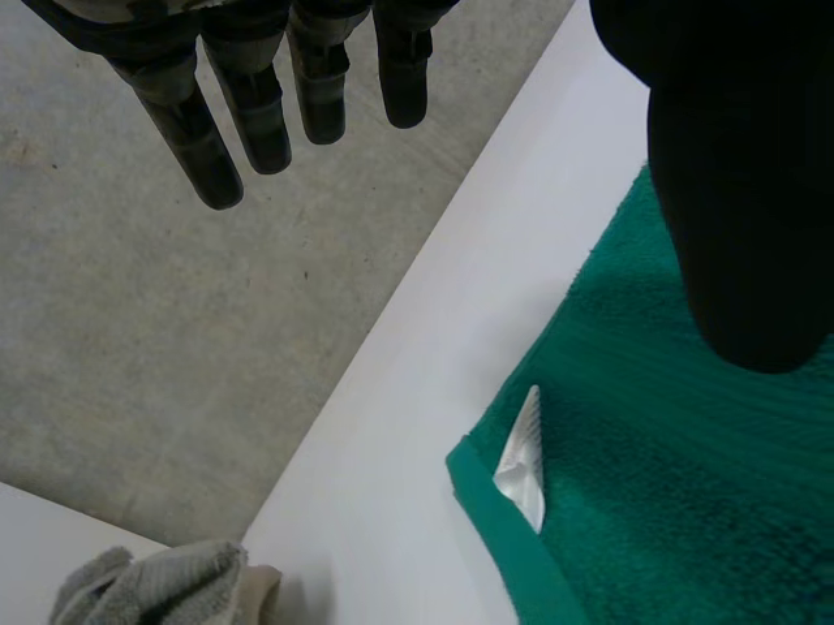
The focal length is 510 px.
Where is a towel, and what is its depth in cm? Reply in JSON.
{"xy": [192, 585], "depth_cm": 26.5}
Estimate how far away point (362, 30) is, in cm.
57.3
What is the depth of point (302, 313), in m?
0.607
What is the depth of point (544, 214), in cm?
35.1
